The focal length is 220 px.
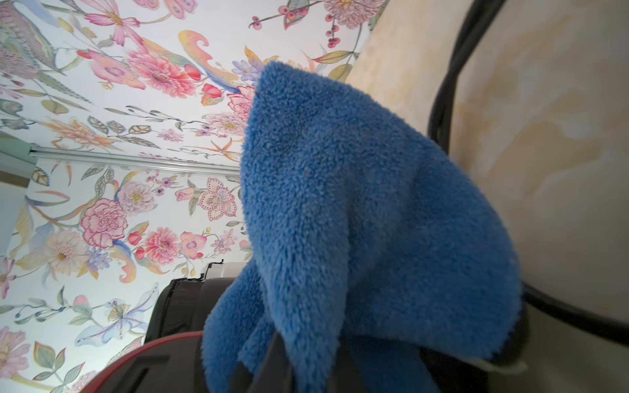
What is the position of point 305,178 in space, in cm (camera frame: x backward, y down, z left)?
(-6.9, -0.3, 0.1)

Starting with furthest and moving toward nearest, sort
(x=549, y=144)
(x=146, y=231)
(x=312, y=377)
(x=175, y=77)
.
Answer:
(x=146, y=231) > (x=175, y=77) > (x=549, y=144) > (x=312, y=377)

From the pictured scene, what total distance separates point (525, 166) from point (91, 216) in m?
1.134

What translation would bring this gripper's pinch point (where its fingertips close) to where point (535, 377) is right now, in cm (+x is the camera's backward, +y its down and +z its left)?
(-0.1, 2.6, -9.9)

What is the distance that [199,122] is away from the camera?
0.591 meters

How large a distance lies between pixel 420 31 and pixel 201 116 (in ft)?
1.726

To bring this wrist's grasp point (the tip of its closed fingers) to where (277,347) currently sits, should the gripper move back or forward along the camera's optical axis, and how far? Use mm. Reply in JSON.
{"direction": "back", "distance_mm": 29}

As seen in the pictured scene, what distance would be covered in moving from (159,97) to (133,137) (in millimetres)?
298

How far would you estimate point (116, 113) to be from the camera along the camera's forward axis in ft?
1.848

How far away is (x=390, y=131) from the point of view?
7.8cm

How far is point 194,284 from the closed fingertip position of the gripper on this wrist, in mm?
245

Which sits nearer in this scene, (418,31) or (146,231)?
(418,31)

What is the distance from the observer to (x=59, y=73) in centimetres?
43.7

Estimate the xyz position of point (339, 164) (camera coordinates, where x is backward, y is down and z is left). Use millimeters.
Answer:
(-72, -7, -11)

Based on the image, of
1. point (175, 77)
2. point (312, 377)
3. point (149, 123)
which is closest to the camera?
point (312, 377)

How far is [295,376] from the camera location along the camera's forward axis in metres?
0.061

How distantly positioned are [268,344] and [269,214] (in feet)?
0.135

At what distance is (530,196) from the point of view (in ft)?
0.333

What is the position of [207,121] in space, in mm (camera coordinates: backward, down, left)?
(-584, -166, 264)

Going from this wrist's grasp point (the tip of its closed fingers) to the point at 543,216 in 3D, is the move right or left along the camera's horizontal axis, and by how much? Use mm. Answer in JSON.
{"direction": "right", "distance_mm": 103}

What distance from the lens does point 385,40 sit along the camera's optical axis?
0.243 metres

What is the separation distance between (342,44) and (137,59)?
14.31 inches

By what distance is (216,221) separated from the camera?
2.909 feet

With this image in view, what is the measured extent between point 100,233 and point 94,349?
1.163 feet

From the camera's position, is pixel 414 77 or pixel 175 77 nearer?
pixel 414 77

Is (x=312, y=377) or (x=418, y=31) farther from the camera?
(x=418, y=31)

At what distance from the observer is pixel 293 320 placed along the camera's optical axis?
0.203ft
